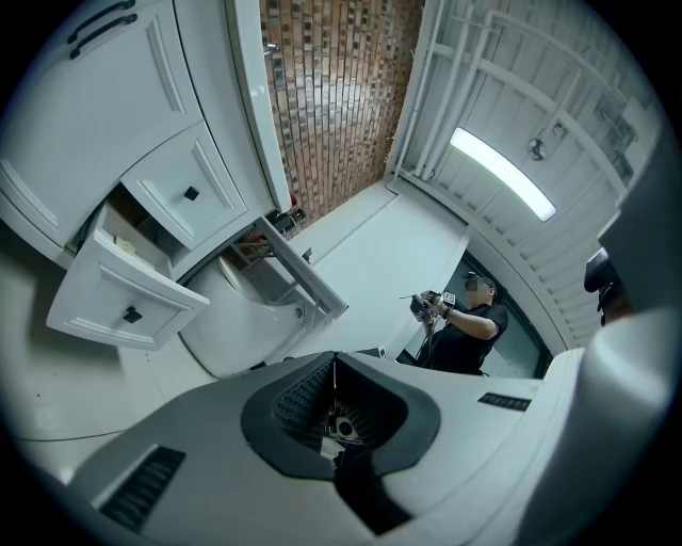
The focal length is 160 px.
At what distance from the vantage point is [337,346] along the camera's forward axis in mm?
1074

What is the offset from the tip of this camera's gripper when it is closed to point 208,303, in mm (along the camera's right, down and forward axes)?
(-314, 22, 199)

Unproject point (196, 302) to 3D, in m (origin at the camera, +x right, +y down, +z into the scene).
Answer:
(-0.310, 0.068, 0.276)

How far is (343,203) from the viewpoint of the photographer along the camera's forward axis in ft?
5.390

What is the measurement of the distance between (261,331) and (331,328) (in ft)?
1.844

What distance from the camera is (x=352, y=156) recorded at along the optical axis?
1209 mm

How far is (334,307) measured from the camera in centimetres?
72.6

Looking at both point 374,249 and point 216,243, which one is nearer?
point 216,243

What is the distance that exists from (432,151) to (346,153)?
1.037 meters

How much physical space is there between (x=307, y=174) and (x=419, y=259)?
117.6 cm

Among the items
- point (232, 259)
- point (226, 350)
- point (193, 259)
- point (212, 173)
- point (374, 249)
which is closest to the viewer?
point (212, 173)

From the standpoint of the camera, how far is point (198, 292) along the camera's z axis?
637mm

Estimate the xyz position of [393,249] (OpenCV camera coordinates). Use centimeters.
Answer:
(48.5, -19.8, 141.7)

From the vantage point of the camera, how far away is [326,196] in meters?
1.381

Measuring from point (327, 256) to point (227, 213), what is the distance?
3.235ft

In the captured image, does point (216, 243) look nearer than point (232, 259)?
Yes

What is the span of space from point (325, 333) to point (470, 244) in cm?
214.1

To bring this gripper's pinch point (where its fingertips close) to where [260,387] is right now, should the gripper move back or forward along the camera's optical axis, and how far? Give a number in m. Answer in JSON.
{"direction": "back", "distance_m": 0.051}

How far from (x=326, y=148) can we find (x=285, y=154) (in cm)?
33.6

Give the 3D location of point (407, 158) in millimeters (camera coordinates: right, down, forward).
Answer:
(881, -1476, 1775)

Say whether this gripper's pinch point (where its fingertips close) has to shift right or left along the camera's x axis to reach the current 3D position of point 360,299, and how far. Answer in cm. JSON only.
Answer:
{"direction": "right", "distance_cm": 14.8}

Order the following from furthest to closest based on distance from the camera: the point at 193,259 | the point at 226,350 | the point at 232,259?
the point at 232,259, the point at 226,350, the point at 193,259

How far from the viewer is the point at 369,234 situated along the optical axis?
4.830ft

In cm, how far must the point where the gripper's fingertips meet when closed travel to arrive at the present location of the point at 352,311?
110.1

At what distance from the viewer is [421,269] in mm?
1347

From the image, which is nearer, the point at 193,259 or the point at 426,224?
the point at 193,259

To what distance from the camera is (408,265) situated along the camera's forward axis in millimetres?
1358
